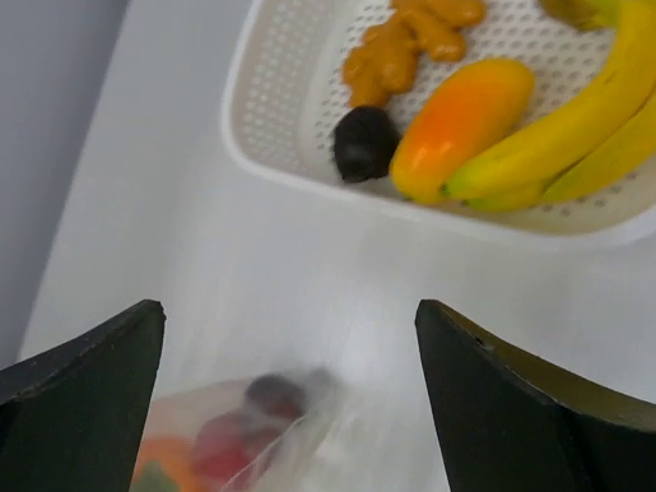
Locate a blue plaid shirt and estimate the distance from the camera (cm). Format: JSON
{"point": null, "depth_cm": null}
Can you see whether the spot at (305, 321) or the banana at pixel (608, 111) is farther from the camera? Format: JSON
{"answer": "spot at (305, 321)"}
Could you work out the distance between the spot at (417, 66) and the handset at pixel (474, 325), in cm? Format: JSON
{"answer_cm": null}
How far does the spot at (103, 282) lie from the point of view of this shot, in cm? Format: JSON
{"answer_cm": 62.1}
